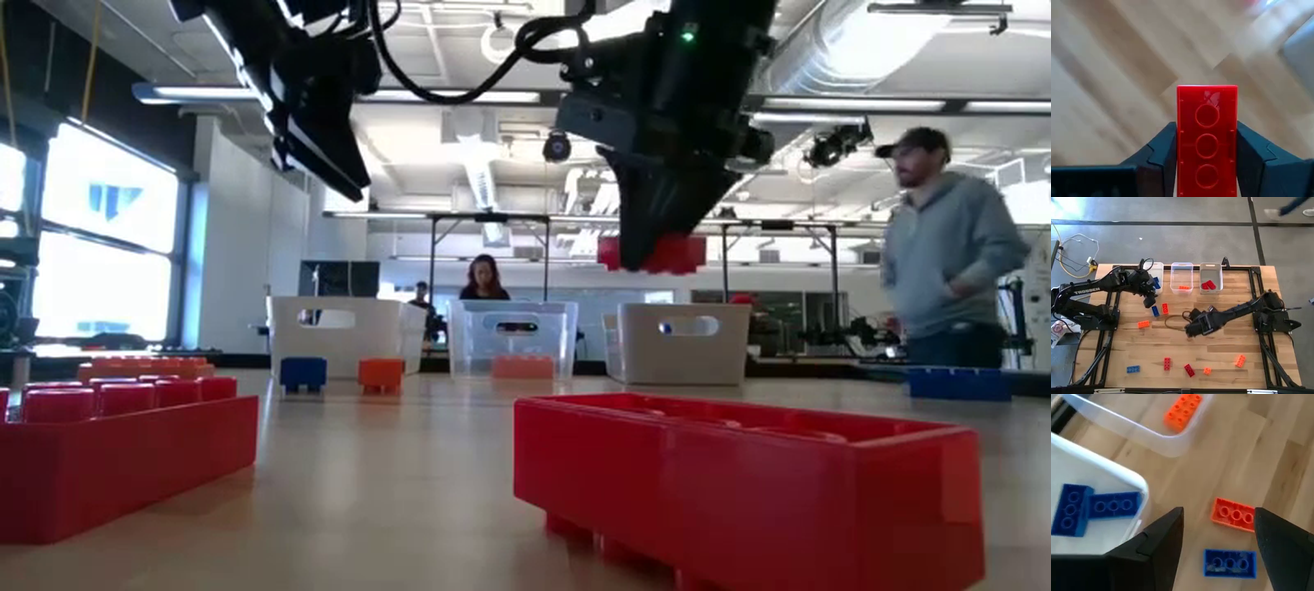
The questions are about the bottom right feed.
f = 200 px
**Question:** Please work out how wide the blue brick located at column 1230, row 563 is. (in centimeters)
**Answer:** 3.1cm

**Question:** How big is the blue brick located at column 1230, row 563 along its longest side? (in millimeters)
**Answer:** 65mm

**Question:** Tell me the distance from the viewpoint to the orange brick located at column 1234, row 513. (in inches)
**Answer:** 10.4in

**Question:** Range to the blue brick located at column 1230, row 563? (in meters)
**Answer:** 0.246m

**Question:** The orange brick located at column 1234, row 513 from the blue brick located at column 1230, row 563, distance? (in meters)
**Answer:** 0.062m

